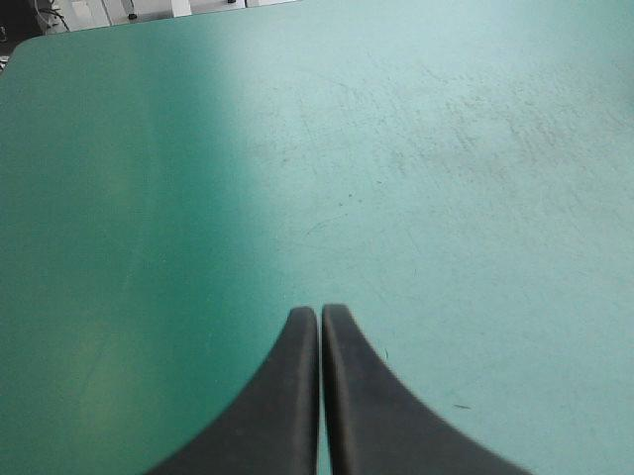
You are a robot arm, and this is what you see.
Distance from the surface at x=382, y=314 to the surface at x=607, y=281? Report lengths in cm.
Around 15.6 centimetres.
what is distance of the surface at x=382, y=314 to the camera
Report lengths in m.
Around 0.321 metres.
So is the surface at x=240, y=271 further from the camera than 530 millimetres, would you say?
No.
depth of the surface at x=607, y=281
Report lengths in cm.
Around 33.5 centimetres.
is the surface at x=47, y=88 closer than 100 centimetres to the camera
Yes.
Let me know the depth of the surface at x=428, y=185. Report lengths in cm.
Around 40.7 centimetres.
